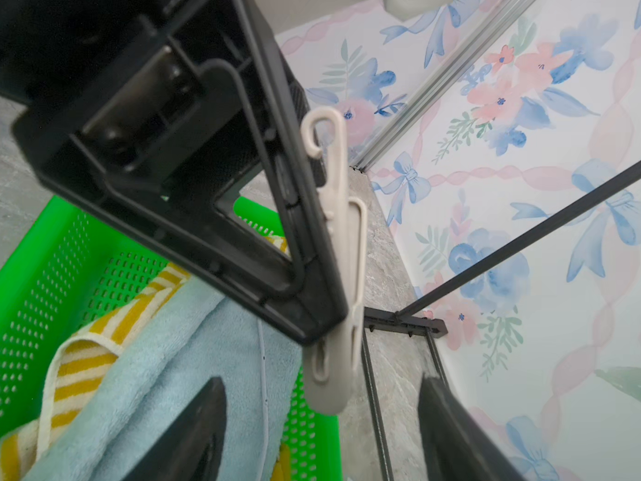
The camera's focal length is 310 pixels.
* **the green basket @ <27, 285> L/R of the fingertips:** Left
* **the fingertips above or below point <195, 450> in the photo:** Above
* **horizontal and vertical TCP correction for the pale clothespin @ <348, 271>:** Right by 0.2 in, then up by 1.5 in
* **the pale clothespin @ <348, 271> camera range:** 3.3 in
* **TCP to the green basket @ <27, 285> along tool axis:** 3.9 in
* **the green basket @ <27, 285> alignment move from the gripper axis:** Left by 7.8 in, then down by 1.5 in
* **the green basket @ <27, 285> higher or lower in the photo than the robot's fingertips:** Higher
